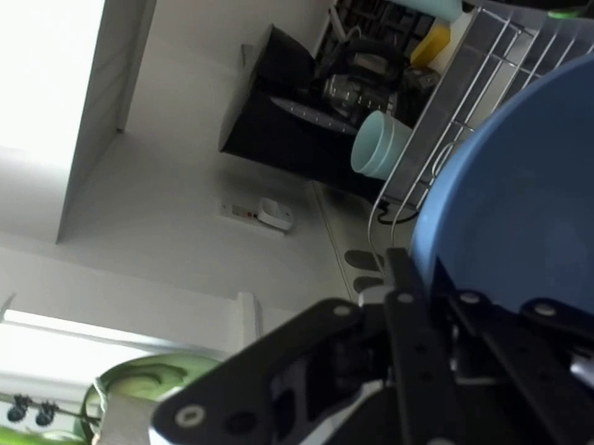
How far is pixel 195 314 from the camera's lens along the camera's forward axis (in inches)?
20.05

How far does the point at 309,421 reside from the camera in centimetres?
10.9

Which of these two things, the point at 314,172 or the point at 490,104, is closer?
the point at 490,104

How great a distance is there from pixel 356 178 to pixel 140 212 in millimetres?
357

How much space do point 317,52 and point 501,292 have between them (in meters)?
1.627

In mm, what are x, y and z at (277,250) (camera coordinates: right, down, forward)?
(-30, 44, 710)

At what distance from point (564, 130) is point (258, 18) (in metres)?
1.605

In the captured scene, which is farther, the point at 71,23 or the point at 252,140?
the point at 252,140

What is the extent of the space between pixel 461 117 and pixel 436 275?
474 mm

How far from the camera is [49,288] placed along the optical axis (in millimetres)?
466

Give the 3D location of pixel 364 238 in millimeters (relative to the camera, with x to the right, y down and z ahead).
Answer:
(123, 29, 815)

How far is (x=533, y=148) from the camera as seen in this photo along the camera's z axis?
17.5cm

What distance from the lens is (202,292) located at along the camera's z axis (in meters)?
0.560

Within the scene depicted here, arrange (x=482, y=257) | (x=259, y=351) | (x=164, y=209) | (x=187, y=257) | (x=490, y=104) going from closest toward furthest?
(x=259, y=351) < (x=482, y=257) < (x=490, y=104) < (x=187, y=257) < (x=164, y=209)

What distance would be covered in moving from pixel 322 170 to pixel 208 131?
369mm

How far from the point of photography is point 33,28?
1.398 ft

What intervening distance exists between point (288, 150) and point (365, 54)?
215 millimetres

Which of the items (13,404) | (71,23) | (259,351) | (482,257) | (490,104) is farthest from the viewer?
(490,104)

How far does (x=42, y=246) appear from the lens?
0.525m

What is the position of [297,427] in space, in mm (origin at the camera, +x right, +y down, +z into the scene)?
(0, 46, 102)

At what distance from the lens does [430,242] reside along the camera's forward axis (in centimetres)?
14.3

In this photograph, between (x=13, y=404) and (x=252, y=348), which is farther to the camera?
(x=13, y=404)

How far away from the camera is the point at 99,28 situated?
1.422ft
